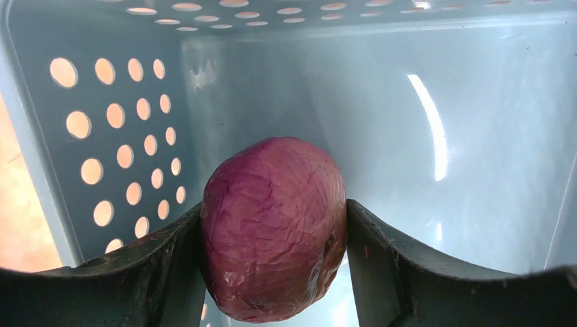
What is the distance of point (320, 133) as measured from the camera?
0.490 feet

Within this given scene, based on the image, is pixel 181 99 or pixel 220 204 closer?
pixel 220 204

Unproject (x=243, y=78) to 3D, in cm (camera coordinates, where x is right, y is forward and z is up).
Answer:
(-2.2, 14.5, 4.3)

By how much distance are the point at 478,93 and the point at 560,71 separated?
33mm

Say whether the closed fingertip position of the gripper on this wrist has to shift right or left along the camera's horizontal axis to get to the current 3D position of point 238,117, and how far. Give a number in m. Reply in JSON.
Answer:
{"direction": "left", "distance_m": 0.022}

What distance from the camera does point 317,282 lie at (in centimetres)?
11.4

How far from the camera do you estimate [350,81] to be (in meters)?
0.139

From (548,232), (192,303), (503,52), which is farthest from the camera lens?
(548,232)

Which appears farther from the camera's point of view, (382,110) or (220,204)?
(382,110)

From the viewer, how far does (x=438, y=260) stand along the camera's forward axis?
0.076m

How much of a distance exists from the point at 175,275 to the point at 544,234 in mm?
182

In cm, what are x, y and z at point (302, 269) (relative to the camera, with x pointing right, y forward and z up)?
(0.5, 10.6, -3.7)

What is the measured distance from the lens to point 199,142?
158mm

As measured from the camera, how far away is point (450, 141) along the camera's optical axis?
143 mm

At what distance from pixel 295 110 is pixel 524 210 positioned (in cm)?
12.9

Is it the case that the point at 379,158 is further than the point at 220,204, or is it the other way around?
the point at 379,158

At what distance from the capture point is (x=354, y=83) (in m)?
0.140

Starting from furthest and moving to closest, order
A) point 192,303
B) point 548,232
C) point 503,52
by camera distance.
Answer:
point 548,232, point 503,52, point 192,303

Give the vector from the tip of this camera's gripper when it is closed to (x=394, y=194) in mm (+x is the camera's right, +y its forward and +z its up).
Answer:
(60, 7, 5)

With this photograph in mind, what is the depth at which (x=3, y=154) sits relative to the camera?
0.176m

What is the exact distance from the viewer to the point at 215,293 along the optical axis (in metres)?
0.107

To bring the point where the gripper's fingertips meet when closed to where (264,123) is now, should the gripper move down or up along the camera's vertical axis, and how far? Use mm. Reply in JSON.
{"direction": "up", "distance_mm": 42}

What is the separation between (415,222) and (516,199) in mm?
51

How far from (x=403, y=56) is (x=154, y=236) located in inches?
4.96

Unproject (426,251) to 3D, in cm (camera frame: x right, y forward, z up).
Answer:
(3.9, 8.4, -2.5)

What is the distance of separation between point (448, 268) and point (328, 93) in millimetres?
97

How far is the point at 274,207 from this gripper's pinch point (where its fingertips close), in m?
0.045
